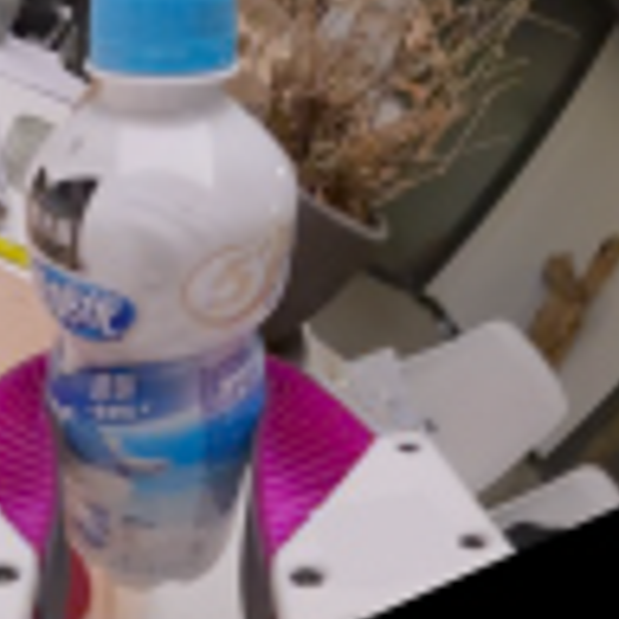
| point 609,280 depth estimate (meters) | 3.4 |
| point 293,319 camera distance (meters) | 0.6 |
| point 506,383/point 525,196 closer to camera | point 506,383 |
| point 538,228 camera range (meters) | 3.9 |
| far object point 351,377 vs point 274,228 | point 351,377 |
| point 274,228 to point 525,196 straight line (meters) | 4.3 |
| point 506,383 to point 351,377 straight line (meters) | 0.4 |
